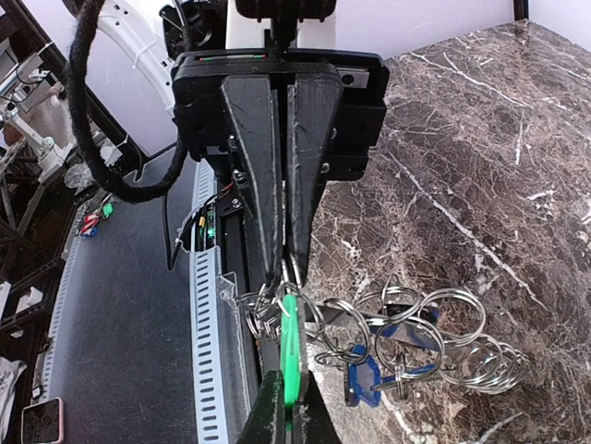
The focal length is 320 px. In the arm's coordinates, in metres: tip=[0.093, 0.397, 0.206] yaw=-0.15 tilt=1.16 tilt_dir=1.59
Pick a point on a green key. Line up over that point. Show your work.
Green key: pixel (291, 347)
Going straight down, the gripper lands at: (369, 416)
Gap right in the image ≈ 0.008 m (as if seen from straight overhead; perspective puts the point's pixel left of the landing spot)
Gap up in the image ≈ 0.007 m
Image right, in the arm's axes = (cos(yaw), sin(yaw)) = (cos(-0.15), sin(-0.15)) = (0.989, -0.149)
Image up, in the arm's axes = (-sin(yaw), cos(yaw)) = (0.149, 0.989)
Move = gap right × image right + gap up × image up = 0.008 × (0.989, -0.149) + 0.007 × (0.149, 0.989) = (0.009, 0.006) m
Target = tip + move = (0.093, 0.397) + (0.009, 0.006) = (0.102, 0.403) m
Length of the move = √(0.009² + 0.006²) = 0.011 m
Lined up to begin with (within 0.02 m)? 0.011 < 0.02, so yes
